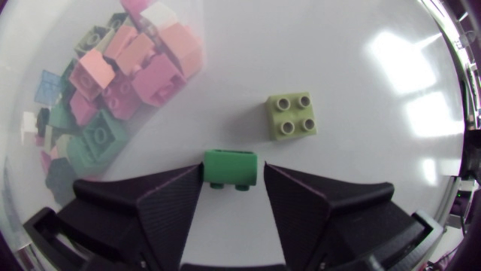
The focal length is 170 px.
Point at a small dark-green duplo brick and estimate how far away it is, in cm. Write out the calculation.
Location: (231, 167)
Edges: (203, 168), (257, 171)
Apparent size = sqrt((257 - 203)^2 + (171 - 168)^2) = 54 px
Physical size ≈ 3.1 cm
Distance from the camera = focal length * physical size / apparent size = 170 * 3.1 / 54 = 9.8 cm
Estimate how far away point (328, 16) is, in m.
0.142
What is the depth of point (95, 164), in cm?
10.4
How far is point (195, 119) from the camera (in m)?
0.132
